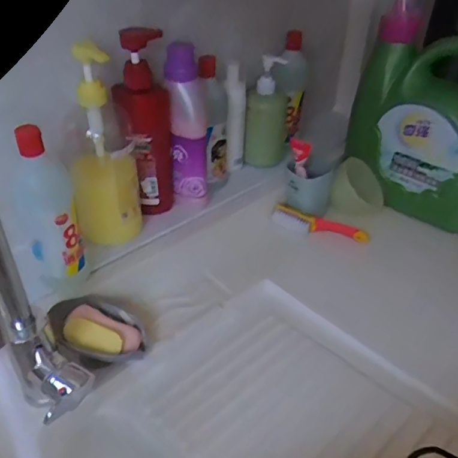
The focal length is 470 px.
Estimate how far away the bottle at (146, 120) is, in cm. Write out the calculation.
Edges: (132, 27), (153, 215)
Physical size ≈ 25.6 cm
Size in the image = sqrt((153 - 132)^2 + (215 - 27)^2) = 189 px
Distance from the camera = focal length * physical size / size in the image = 470 * 25.6 / 189 = 63.7 cm
